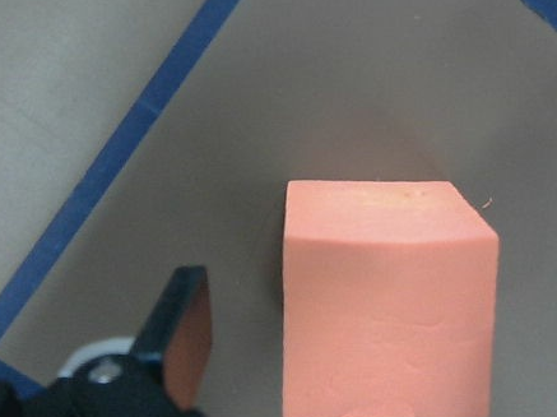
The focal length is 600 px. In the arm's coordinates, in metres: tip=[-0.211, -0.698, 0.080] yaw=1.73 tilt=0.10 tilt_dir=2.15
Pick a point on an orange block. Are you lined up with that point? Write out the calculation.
Orange block: pixel (386, 318)
Spot straight below the gripper: (379, 262)
Offset right in the picture ≈ 0.002 m
Offset up in the picture ≈ -0.017 m
Picture right, in the arm's axes = (cos(yaw), sin(yaw)) = (cos(1.73), sin(1.73)) = (-0.159, 0.987)
Picture up, in the arm's axes = (-sin(yaw), cos(yaw)) = (-0.987, -0.159)
Move = offset right * picture right + offset up * picture up = 0.002 * (-0.159, 0.987) + (-0.017) * (-0.987, -0.159) = (0.016, 0.005) m
Target = tip + move = (-0.211, -0.698) + (0.016, 0.005) = (-0.195, -0.693) m
Distance to move = sqrt(0.016^2 + 0.005^2) = 0.017 m
Lined up (within 0.02 m)? 0.017 < 0.02, so yes
